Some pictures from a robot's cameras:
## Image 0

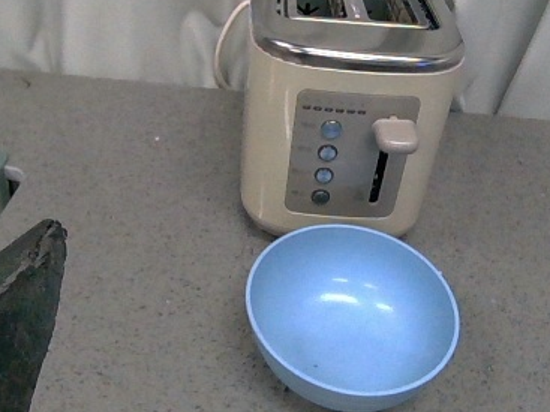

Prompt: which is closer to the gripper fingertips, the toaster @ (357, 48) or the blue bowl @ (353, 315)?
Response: the toaster

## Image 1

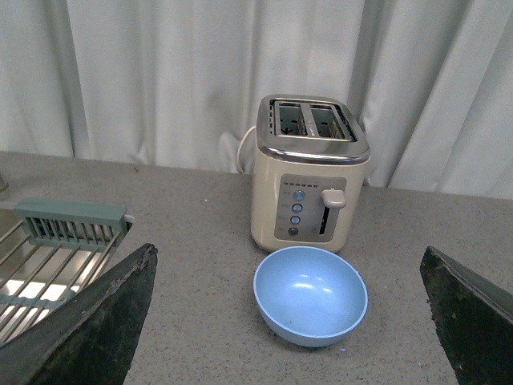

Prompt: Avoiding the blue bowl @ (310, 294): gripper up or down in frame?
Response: up

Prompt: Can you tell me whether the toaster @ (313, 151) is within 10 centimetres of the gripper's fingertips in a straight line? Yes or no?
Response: no

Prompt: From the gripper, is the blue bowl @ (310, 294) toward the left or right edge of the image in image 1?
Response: right

